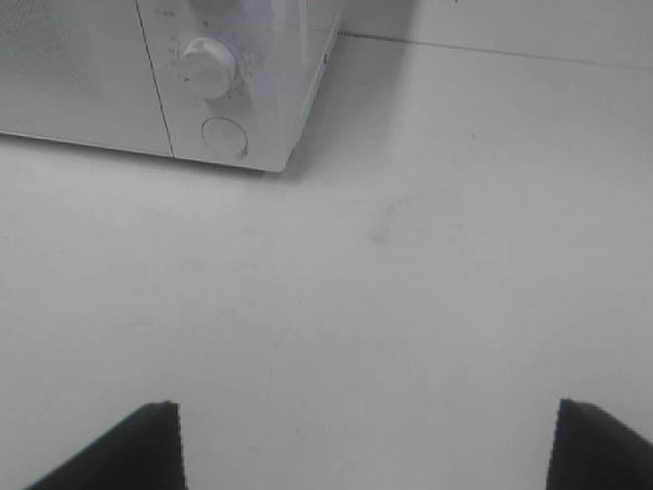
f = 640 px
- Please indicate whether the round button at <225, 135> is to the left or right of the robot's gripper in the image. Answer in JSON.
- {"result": "left"}
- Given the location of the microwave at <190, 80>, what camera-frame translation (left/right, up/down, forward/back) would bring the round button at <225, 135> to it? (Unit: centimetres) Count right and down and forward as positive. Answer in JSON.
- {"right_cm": -1.2, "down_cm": -2.5, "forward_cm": -5.1}
